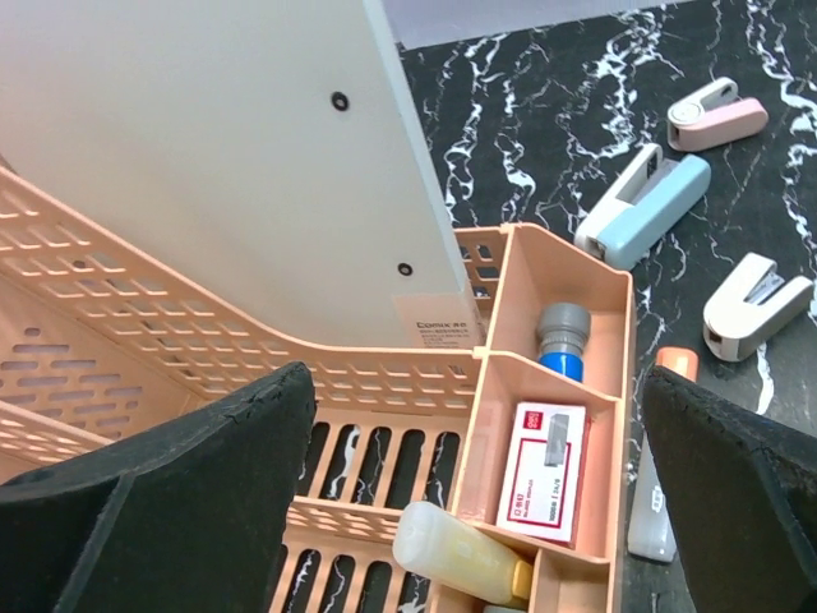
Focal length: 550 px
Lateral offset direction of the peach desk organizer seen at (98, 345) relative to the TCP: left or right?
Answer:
Hmm, left.
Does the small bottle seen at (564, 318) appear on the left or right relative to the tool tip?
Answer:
Right, I think.
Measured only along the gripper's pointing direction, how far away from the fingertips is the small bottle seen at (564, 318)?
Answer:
That'd be 12.9 cm.
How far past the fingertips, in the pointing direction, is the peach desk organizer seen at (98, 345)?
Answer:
11.5 cm or so.
